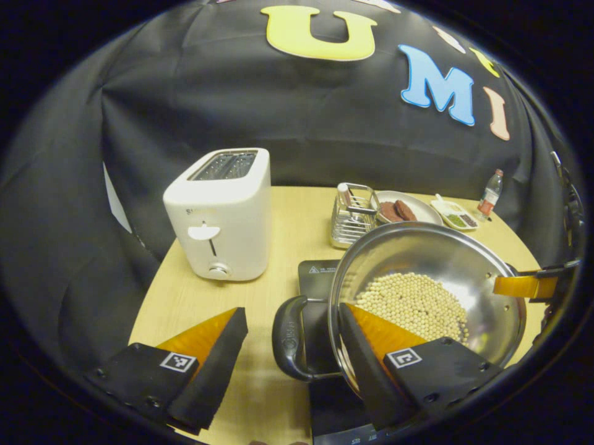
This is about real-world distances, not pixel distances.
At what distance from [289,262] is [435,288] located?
0.242 m

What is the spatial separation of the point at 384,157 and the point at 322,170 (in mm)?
201

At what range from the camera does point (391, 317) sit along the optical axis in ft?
0.601

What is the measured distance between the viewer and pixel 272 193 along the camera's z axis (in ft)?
1.768

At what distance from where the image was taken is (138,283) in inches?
16.35

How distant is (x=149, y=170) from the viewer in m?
0.467

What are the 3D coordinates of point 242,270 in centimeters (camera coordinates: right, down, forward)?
(-7.5, 7.6, 26.0)

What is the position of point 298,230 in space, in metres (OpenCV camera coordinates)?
(0.003, 0.020, 0.408)

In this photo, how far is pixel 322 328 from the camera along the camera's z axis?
0.595ft

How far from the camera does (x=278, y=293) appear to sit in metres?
0.278

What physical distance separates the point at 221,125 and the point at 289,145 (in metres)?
0.195

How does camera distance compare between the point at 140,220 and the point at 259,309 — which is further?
the point at 140,220

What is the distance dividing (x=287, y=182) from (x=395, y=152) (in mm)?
355

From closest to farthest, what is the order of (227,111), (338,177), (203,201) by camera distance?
(203,201) < (227,111) < (338,177)

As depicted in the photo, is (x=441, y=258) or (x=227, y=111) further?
(x=227, y=111)

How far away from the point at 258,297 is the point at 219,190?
18.2cm

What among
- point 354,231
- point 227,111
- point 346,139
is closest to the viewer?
point 354,231

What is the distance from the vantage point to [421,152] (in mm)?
510

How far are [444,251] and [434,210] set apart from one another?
316mm

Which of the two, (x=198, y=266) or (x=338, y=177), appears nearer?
(x=198, y=266)

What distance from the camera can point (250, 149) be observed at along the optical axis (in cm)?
33.8

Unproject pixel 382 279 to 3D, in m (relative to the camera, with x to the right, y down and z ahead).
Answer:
(0.111, 0.083, 0.228)

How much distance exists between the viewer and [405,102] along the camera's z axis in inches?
16.40
